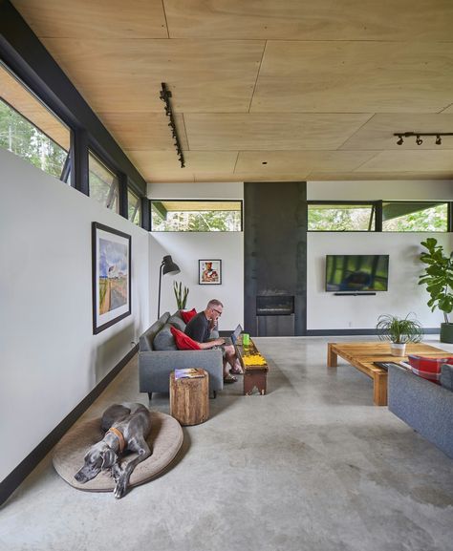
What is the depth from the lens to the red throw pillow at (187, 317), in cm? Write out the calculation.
Edge pixels: (181, 319), (195, 309)
Real size parallel to the image plane ≈ 29.0 cm
Apparent size = √((195 - 181)² + (319 - 309)²) = 17 px
Focal length ≈ 310 px
Depth = focal length · real size / apparent size = 310 · 29.0 / 17 = 528.8 cm
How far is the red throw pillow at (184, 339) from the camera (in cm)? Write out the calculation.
Edge pixels: (170, 327), (199, 349)
Real size parallel to the image plane ≈ 41.1 cm
Apparent size = √((199 - 170)² + (349 - 327)²) = 36 px
Depth = focal length · real size / apparent size = 310 · 41.1 / 36 = 353.9 cm
